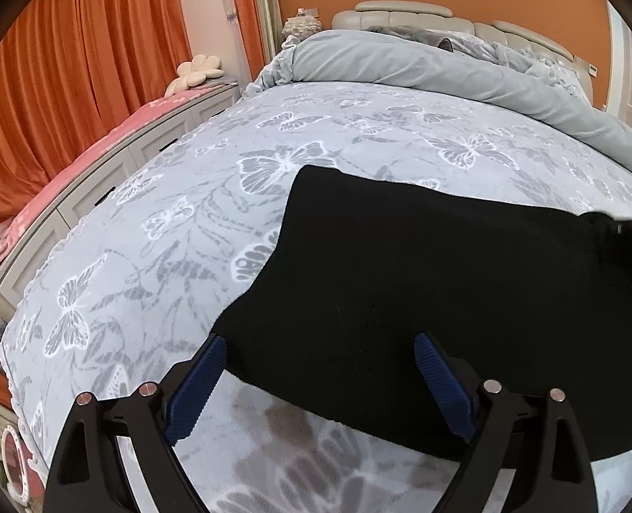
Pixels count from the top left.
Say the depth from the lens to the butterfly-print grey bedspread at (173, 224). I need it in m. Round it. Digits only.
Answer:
0.25
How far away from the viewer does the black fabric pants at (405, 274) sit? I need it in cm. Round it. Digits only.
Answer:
16
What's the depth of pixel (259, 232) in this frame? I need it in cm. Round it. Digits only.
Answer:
22
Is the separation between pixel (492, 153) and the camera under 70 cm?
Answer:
yes
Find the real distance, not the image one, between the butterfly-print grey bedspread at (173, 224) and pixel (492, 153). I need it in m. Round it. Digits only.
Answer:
0.45
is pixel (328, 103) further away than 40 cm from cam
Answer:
yes
